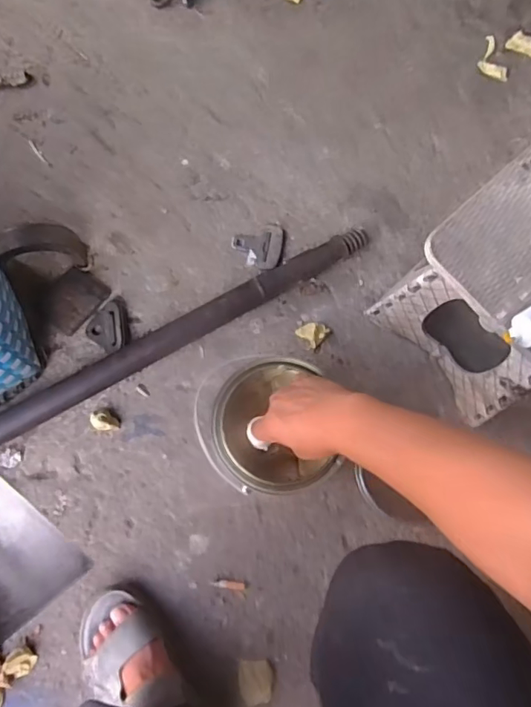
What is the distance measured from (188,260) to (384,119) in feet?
1.339

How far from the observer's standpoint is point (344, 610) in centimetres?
42.7

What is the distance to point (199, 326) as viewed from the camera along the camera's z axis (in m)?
0.721

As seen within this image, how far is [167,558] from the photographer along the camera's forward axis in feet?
2.235

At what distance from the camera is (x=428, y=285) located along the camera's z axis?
632 mm

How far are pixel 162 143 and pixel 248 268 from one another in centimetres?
26.1

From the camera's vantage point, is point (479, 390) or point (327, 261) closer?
point (479, 390)

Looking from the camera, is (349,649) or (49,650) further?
(49,650)

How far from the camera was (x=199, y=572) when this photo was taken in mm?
681

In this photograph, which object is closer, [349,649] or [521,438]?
[349,649]

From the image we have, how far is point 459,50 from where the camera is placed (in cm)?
90.3

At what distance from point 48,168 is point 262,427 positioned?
60.5 cm

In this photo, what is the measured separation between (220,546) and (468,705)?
39.7 cm

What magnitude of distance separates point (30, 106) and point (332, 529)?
2.764ft

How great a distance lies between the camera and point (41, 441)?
719mm

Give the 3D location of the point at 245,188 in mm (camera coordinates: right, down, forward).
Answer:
(-35, -268, 825)

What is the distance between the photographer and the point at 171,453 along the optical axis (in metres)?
0.725

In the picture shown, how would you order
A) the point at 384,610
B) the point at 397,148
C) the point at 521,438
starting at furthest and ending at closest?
the point at 397,148 > the point at 521,438 > the point at 384,610

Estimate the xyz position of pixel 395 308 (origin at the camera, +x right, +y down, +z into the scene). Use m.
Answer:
(0.177, -0.062, 0.713)

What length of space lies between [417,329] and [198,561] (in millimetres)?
438

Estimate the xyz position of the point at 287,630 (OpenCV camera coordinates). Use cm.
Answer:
(2.7, 36.5, 66.9)

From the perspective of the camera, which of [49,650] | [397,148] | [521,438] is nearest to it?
[49,650]

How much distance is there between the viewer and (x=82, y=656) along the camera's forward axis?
2.037ft
